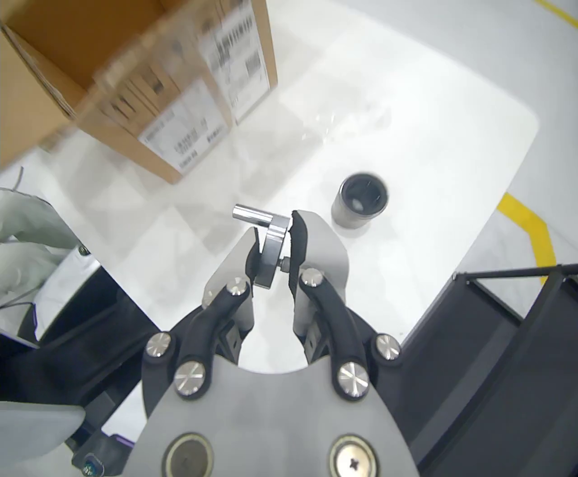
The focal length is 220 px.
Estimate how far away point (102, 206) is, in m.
0.35
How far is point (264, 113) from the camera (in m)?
0.33
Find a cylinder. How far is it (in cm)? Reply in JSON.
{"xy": [359, 198], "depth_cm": 25.5}
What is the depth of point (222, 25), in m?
0.20
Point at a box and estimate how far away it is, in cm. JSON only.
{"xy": [135, 81], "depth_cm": 18.5}
